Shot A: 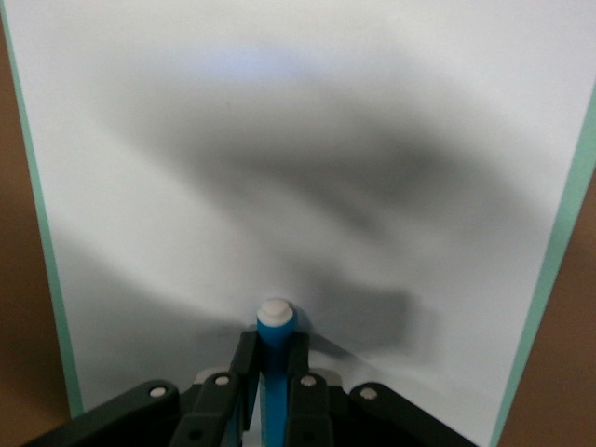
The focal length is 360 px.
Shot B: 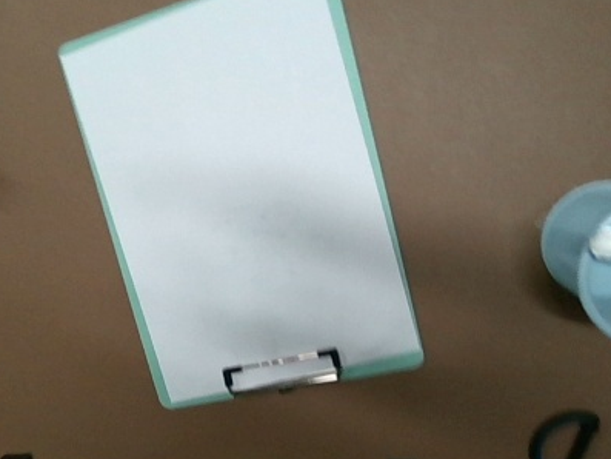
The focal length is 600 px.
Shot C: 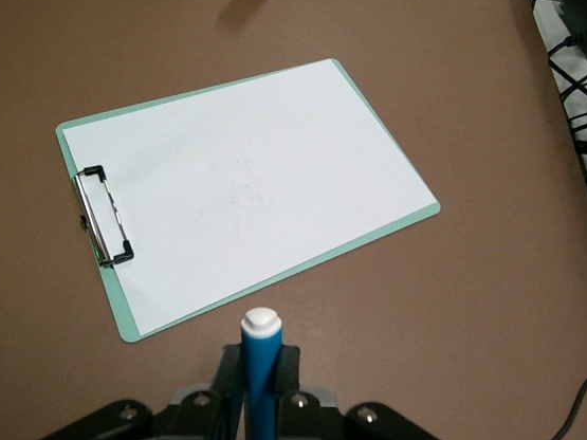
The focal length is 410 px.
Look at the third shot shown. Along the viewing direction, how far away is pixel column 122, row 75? Close to 42.1 centimeters.
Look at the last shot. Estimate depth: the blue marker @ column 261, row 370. Its depth is about 15.0 centimeters.
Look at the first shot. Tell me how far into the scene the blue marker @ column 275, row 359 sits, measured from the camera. Maybe 15.3 centimeters.
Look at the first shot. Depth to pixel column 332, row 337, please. The depth is 16.2 centimeters.
